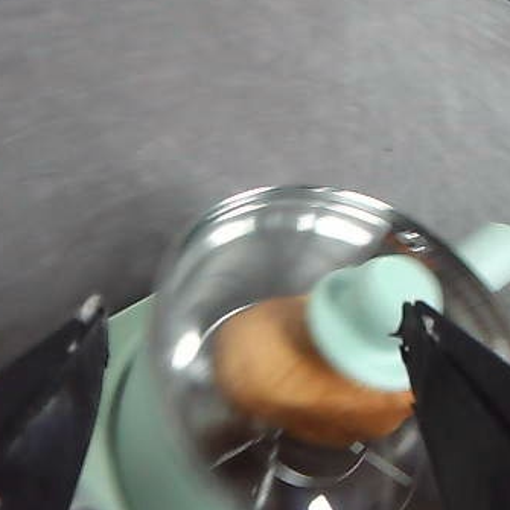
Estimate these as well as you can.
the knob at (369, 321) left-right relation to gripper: Right
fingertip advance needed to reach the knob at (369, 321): 98 mm
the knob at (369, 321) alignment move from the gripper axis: Right: 37 mm, down: 64 mm
